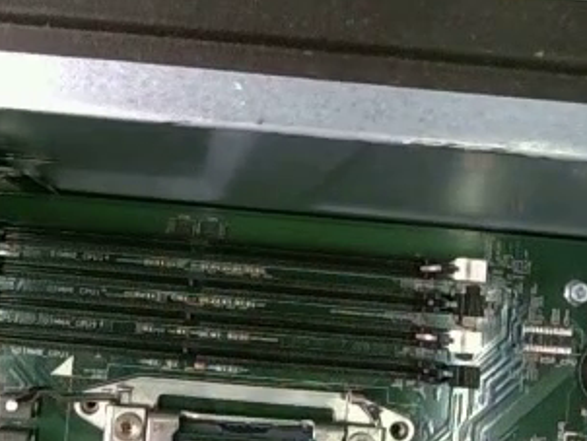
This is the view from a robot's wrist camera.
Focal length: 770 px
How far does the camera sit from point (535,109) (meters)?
0.094 metres.
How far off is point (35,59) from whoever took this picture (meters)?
0.086 metres.
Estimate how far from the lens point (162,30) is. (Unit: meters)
0.088 metres.
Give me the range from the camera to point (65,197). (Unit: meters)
0.226 metres.
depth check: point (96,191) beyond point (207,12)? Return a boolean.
True
